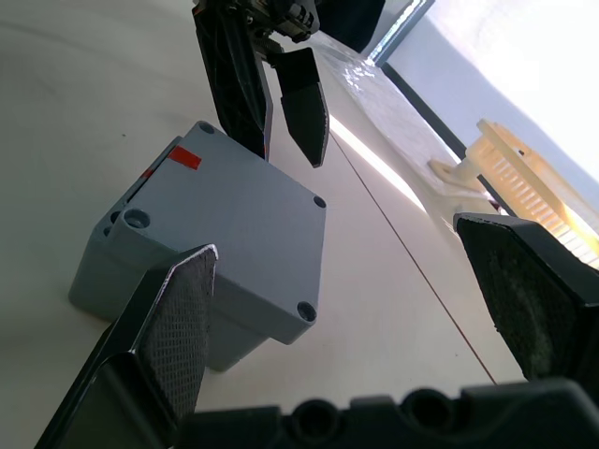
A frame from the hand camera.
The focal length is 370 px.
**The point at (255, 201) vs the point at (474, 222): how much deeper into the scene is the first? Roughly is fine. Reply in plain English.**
The point at (255, 201) sits 5 centimetres further back.

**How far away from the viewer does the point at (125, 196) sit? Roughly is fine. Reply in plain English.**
I'd say 11 centimetres.

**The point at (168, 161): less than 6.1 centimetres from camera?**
No.

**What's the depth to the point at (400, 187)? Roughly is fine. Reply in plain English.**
40 centimetres.

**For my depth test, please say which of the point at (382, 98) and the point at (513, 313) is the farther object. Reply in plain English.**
The point at (382, 98) is the farther one.

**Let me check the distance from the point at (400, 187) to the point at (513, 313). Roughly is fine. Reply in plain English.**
Straight line: 34 centimetres.

